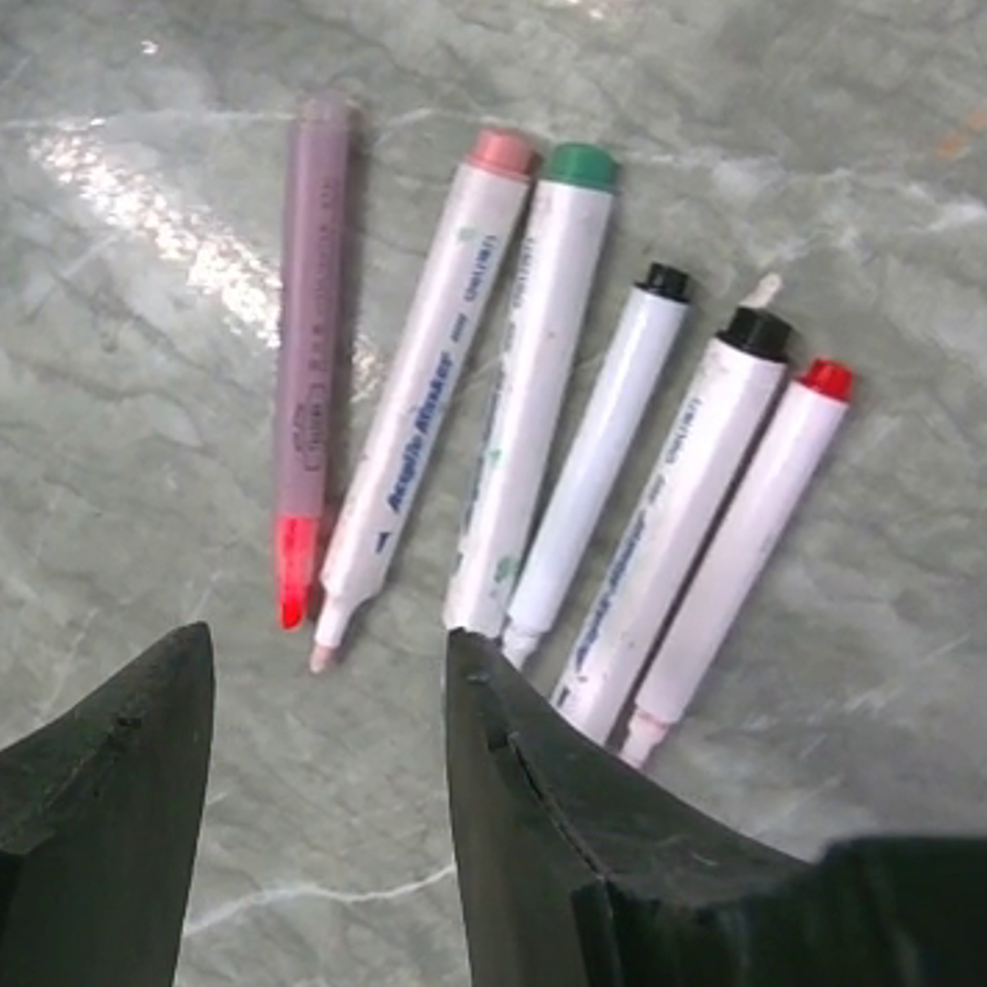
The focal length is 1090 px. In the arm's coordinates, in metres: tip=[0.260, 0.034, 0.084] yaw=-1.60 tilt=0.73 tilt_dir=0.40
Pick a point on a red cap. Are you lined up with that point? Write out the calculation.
Red cap: at (824, 375)
Going straight down, the gripper lands at: (458, 546)
Gap right in the picture ~ 0.063 m
Gap up in the picture ~ 0.035 m
Picture right, in the arm's axes = (cos(yaw), sin(yaw)) = (cos(-1.60), sin(-1.60)) = (-0.029, -1.000)
Picture up, in the arm's axes = (-sin(yaw), cos(yaw)) = (1.000, -0.029)
Move = gap right * picture right + gap up * picture up = 0.063 * (-0.029, -1.000) + 0.035 * (1.000, -0.029) = (0.033, -0.064) m
Goal = tip + move = (0.260, 0.034) + (0.033, -0.064) = (0.293, -0.030) m
Length of the move = sqrt(0.033**2 + (-0.064)**2) = 0.072 m
Lined up (within 0.02 m)? 0.072 >= 0.02, so no
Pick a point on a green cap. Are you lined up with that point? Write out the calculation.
Green cap: at (578, 164)
Going straight down, the gripper lands at: (458, 546)
Gap right in the picture ~ 0.021 m
Gap up in the picture ~ 0.069 m
Picture right, in the arm's axes = (cos(yaw), sin(yaw)) = (cos(-1.60), sin(-1.60)) = (-0.029, -1.000)
Picture up, in the arm's axes = (-sin(yaw), cos(yaw)) = (1.000, -0.029)
Move = gap right * picture right + gap up * picture up = 0.021 * (-0.029, -1.000) + 0.069 * (1.000, -0.029) = (0.068, -0.023) m
Goal = tip + move = (0.260, 0.034) + (0.068, -0.023) = (0.328, 0.011) m
Length of the move = sqrt(0.068**2 + (-0.023)**2) = 0.072 m
Lined up (within 0.02 m)? 0.072 >= 0.02, so no
